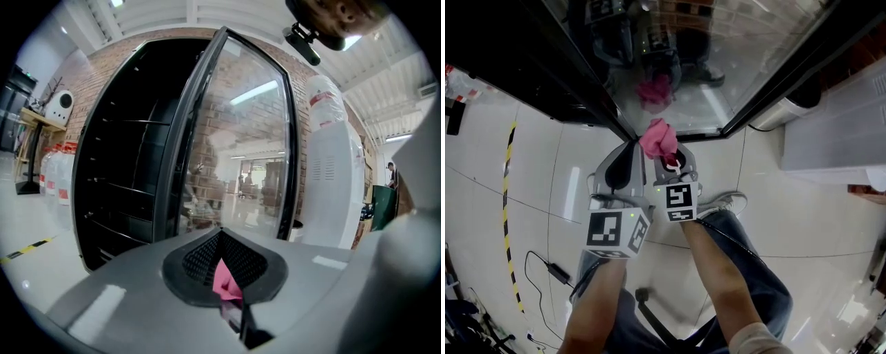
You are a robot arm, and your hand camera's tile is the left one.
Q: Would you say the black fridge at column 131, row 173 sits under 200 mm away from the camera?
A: No.
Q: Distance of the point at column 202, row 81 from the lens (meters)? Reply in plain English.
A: The range from the camera to the point at column 202, row 81 is 0.16 m.
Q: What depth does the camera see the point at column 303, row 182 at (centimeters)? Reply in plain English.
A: The depth of the point at column 303, row 182 is 68 cm.
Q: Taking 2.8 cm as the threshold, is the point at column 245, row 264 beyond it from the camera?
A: Yes.
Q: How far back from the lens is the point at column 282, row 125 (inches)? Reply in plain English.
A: From the viewpoint of this photo, the point at column 282, row 125 is 12 in away.
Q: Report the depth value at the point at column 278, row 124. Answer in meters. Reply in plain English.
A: The point at column 278, row 124 appears at a camera distance of 0.31 m.
